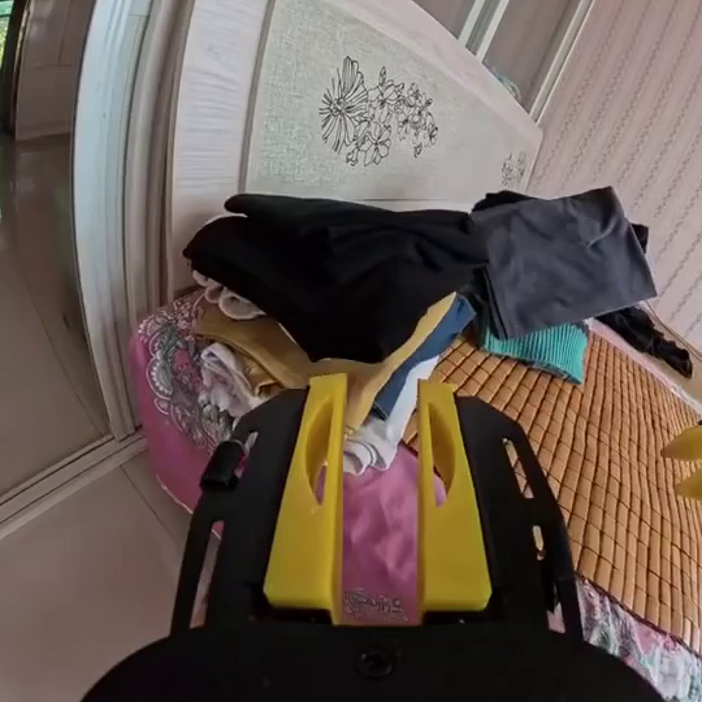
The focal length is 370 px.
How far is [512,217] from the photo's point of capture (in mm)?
617

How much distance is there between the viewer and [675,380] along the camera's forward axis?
977mm

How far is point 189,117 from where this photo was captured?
1.374 feet

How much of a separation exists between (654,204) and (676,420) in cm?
151.5

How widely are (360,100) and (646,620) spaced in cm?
95.6

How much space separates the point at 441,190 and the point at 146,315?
0.896 m

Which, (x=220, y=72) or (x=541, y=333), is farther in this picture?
(x=541, y=333)

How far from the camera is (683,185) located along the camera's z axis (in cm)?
136.5

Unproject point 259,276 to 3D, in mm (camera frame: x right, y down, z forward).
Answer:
(-96, -78, 372)

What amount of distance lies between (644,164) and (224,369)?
230.4 centimetres

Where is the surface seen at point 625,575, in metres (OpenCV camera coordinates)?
(0.347, 0.284, 0.324)

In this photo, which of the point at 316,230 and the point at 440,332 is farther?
the point at 440,332

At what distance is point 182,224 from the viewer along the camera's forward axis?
0.504 meters

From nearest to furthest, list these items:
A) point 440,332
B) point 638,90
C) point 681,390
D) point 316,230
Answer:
point 316,230 → point 440,332 → point 681,390 → point 638,90

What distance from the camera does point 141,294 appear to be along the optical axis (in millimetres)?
605

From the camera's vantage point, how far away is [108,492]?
772 millimetres

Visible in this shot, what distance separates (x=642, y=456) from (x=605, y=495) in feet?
0.709

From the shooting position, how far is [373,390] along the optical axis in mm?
373

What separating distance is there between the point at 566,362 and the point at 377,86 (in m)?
0.668

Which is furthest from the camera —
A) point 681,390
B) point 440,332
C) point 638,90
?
point 638,90

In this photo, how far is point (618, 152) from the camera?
153.6 centimetres

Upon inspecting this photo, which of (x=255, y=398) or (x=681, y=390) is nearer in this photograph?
(x=255, y=398)

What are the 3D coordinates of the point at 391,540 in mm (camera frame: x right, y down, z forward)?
(40, 194, 343)
